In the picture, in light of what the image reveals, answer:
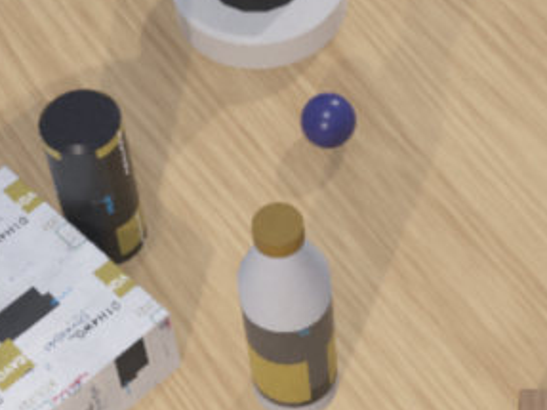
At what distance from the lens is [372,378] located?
112.6 cm

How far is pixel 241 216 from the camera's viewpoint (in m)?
1.209

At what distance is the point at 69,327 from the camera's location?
3.571ft

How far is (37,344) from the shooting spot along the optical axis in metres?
1.083

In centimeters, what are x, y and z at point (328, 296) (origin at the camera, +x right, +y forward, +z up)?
(3.3, 103.1, -5.4)

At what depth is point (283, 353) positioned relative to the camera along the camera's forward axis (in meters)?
1.048

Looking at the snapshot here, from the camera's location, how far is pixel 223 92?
1.275 metres

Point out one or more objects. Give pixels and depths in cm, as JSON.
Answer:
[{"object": "can", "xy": [94, 170], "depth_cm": 110.1}, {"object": "ball", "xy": [328, 121], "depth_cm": 120.8}, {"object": "bottle", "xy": [288, 315], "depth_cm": 101.3}]

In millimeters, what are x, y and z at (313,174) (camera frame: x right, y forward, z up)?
(28, 1226, 21)

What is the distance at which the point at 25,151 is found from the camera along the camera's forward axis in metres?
1.256

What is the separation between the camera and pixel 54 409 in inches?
41.63
